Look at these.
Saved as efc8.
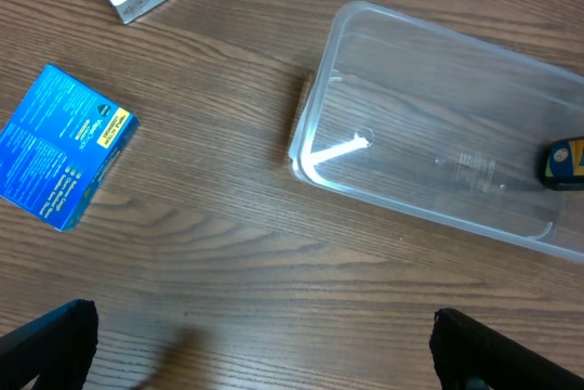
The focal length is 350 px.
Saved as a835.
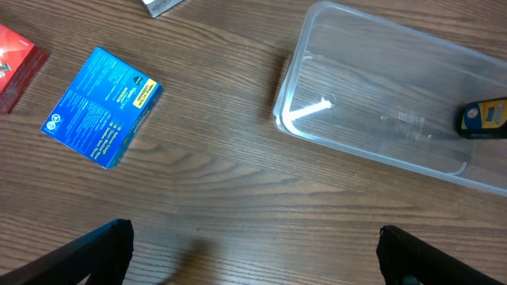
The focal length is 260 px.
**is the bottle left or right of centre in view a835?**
right

